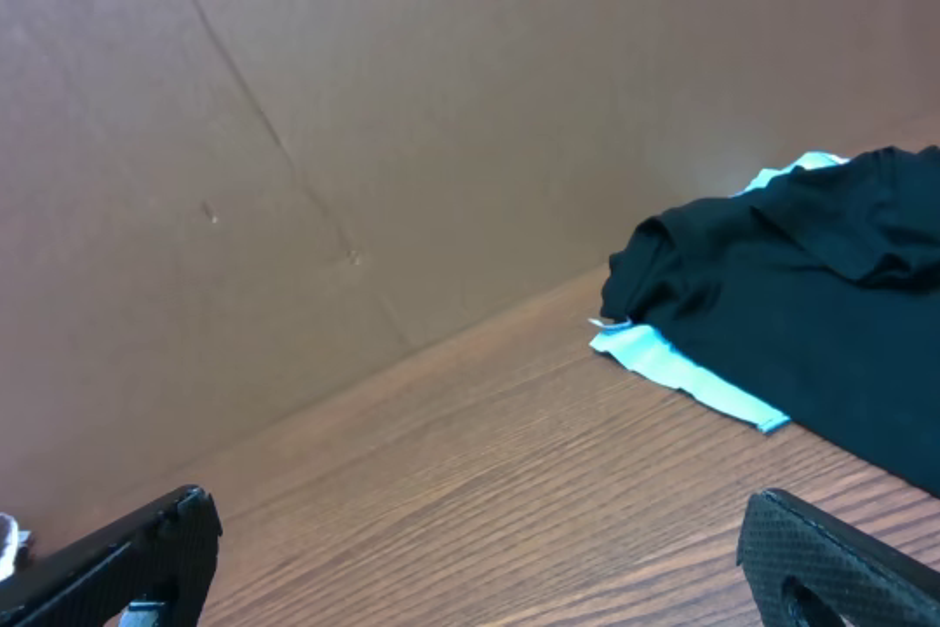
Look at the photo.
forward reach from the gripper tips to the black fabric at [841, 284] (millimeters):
269
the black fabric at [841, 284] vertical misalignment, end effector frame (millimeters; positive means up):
-64
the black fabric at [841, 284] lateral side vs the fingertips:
right
